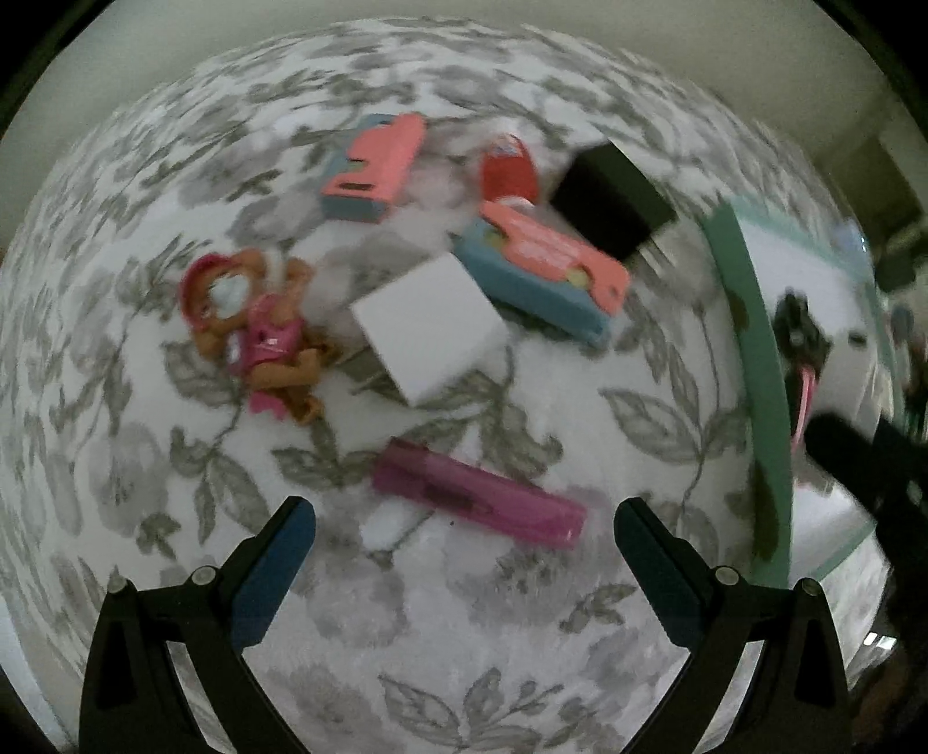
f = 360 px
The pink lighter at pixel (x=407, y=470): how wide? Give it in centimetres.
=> Approximately 1.8 centimetres.
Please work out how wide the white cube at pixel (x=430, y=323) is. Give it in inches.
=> Approximately 1.6 inches.
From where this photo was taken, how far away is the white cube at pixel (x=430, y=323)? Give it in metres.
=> Approximately 0.116 metres.
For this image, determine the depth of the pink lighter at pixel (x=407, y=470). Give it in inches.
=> Approximately 4.8 inches.
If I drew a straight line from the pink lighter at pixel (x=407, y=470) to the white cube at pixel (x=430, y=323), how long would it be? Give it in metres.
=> Approximately 0.051 metres.
